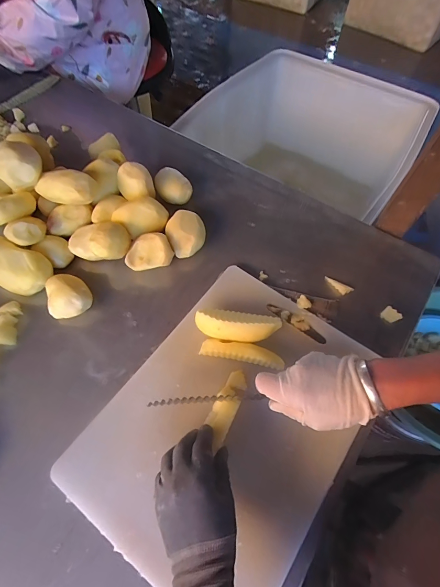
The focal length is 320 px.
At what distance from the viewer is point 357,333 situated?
0.477 meters

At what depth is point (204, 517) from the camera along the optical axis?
288 mm

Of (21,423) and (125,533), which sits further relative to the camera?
(21,423)

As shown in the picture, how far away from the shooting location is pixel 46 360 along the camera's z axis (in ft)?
1.501

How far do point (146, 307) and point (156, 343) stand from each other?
62 millimetres

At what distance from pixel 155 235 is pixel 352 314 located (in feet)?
1.097

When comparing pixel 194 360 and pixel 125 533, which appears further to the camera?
pixel 194 360

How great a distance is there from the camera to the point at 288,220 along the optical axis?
1.974 ft

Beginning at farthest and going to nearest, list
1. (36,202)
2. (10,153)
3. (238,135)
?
(238,135) > (36,202) > (10,153)

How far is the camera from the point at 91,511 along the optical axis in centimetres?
35.9

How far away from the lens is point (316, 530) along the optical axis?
368 mm

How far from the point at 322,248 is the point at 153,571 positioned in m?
0.508

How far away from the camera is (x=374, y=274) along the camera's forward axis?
53.5cm

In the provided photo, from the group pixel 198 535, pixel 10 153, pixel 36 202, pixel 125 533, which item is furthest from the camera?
pixel 36 202

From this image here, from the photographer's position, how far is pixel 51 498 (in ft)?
1.229

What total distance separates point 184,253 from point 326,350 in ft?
0.880

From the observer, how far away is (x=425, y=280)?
0.529 m

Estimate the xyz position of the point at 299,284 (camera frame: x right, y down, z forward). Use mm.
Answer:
(131, -15, 522)

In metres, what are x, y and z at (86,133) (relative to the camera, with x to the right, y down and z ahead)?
(-0.381, -0.456, 0.905)

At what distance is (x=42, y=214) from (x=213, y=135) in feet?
3.564

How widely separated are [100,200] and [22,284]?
18.9 cm

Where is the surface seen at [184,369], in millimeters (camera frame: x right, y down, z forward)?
(-49, 105, 441)

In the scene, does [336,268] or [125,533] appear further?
[336,268]
